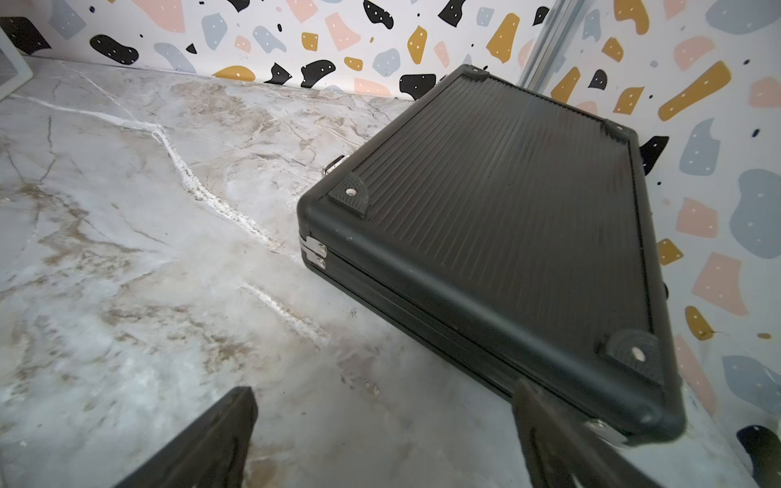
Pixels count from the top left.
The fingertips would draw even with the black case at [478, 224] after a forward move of 8.4 cm.
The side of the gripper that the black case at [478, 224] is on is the right.
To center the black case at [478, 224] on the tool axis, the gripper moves 5.3 cm right and 2.6 cm up.
